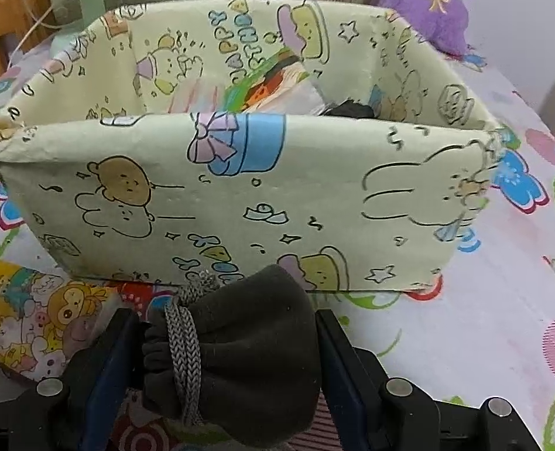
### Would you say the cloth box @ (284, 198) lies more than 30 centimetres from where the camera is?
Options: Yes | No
No

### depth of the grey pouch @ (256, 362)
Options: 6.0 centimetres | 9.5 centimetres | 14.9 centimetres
9.5 centimetres

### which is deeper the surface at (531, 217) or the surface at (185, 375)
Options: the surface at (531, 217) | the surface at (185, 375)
the surface at (531, 217)

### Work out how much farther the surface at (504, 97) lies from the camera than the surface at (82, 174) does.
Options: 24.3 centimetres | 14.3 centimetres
24.3 centimetres

